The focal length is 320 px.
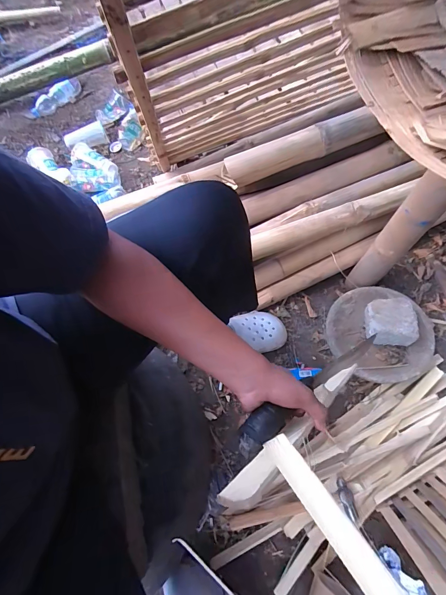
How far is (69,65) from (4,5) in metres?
0.66

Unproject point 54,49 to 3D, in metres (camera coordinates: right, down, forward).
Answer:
(-0.707, -1.038, 1.352)

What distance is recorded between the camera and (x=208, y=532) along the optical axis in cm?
71.2

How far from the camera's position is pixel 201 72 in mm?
594

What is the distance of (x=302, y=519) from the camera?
673 mm

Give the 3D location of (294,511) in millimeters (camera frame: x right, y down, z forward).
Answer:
(151, 452, 674)

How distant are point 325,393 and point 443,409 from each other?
1.377ft

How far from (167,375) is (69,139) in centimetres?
98.1

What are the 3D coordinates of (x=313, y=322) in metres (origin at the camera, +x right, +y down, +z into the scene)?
(0.253, 0.070, 0.903)

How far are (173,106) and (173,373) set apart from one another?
552mm

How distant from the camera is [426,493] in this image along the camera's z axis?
67.5cm

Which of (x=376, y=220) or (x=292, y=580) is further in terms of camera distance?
(x=376, y=220)

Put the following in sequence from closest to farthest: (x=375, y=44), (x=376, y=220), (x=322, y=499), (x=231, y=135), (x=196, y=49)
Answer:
(x=322, y=499) < (x=375, y=44) < (x=196, y=49) < (x=376, y=220) < (x=231, y=135)

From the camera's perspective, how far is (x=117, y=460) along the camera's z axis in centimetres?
54.2

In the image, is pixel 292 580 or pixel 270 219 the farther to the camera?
pixel 270 219

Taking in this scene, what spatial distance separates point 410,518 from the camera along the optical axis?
2.141 ft

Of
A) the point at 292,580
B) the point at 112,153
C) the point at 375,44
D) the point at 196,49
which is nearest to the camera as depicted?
the point at 375,44

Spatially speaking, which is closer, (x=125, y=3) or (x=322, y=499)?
(x=322, y=499)

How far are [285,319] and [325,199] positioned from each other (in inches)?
13.57

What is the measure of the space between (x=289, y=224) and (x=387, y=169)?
33.3 cm

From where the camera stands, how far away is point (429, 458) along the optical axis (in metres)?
0.70

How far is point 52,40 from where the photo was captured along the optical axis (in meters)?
1.37

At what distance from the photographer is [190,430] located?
2.121 feet
